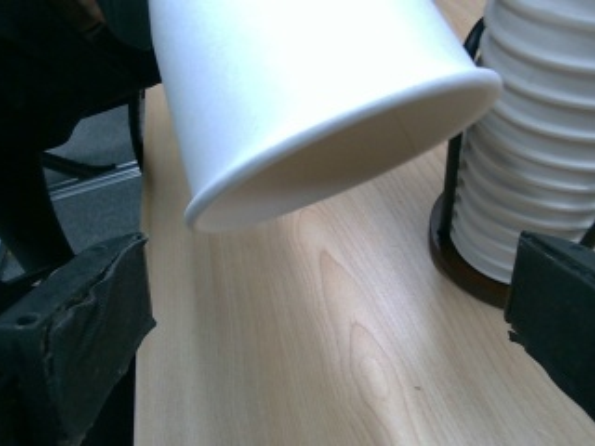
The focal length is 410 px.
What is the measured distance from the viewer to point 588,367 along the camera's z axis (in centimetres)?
6.6

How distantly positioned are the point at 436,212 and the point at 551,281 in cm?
20.1

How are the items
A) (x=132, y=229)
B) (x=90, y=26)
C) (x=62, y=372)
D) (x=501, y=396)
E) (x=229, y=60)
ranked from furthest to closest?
1. (x=132, y=229)
2. (x=90, y=26)
3. (x=501, y=396)
4. (x=229, y=60)
5. (x=62, y=372)

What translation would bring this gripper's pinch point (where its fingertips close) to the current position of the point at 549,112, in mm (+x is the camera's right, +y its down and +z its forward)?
(83, -46, 32)

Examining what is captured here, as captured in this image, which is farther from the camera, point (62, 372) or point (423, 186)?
point (423, 186)

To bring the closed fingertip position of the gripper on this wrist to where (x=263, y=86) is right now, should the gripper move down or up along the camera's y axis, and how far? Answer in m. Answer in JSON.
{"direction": "up", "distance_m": 0.033}

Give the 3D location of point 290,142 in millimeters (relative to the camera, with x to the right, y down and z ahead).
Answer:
(-1, -15, 75)

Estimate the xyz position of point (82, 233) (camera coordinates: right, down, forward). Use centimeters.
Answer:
(-62.7, 3.0, 116.7)

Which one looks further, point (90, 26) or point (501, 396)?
point (90, 26)

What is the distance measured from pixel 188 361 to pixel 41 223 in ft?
1.08

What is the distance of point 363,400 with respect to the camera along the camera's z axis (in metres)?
0.20

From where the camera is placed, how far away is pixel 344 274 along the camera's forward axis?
0.26 metres

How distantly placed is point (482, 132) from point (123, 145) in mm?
1461

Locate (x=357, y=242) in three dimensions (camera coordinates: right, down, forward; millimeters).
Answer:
(40, 13, 273)

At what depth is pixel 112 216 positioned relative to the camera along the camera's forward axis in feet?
3.92

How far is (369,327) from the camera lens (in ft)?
0.76

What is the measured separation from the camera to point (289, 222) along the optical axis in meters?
0.29

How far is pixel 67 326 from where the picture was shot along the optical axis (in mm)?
63

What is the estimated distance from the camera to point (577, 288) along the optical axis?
0.06 metres

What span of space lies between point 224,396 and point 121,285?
0.533ft

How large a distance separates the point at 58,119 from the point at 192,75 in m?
0.27

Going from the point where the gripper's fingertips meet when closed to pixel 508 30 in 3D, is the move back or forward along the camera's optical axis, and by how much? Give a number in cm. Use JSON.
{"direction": "forward", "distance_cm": 3.2}

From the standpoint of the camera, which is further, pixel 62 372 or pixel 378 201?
pixel 378 201

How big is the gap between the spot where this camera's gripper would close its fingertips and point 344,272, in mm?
150

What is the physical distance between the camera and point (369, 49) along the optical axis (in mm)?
77

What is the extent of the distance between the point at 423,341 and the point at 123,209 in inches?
45.61

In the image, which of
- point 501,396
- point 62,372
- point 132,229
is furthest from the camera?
point 132,229
